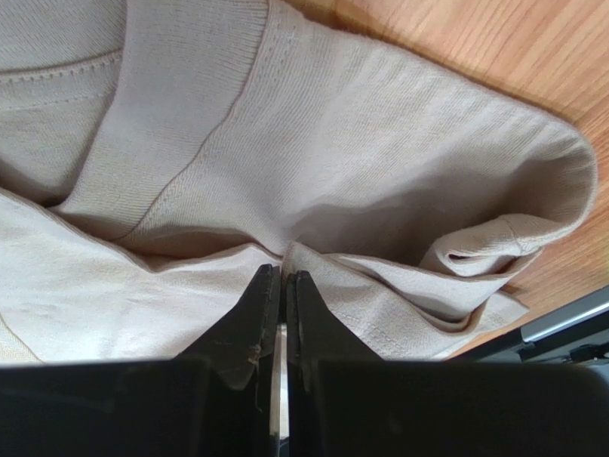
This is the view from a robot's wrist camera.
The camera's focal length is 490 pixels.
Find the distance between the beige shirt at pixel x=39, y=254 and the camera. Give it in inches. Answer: 5.8 inches.
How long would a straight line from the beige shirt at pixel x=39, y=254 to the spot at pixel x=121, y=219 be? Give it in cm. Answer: 3.0 centimeters.
